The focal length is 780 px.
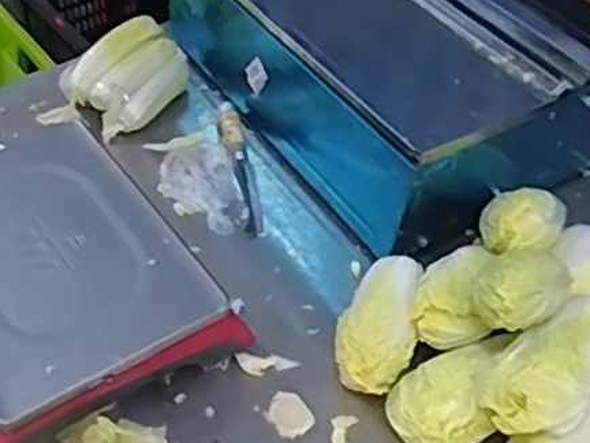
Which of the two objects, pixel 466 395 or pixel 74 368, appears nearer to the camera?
pixel 74 368

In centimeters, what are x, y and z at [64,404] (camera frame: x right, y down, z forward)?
(-18.2, 14.5, 60.1)

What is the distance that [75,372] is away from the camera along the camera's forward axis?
1.976ft

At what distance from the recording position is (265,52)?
3.178 feet

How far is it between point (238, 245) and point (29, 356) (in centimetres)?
29.2

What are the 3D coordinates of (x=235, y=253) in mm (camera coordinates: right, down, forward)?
(-64, 35, 841)

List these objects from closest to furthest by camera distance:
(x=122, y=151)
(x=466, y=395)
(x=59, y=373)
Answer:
(x=59, y=373) → (x=466, y=395) → (x=122, y=151)

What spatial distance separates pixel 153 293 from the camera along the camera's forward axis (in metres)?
0.665

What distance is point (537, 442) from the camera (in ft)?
2.153

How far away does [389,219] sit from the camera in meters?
0.859

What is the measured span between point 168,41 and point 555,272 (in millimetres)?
530

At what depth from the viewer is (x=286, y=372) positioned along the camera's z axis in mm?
743

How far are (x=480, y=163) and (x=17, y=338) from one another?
1.552 feet

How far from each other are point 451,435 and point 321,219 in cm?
29.5

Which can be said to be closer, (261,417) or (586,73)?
(261,417)

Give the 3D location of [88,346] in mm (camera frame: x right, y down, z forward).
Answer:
(-168, 102, 621)

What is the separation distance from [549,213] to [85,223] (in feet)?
1.438

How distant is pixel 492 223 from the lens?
775mm

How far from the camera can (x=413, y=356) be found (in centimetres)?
72.0

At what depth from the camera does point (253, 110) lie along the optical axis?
0.977m

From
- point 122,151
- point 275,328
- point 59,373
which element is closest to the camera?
point 59,373

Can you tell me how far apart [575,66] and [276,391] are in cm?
43.3

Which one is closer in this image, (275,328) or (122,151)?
(275,328)
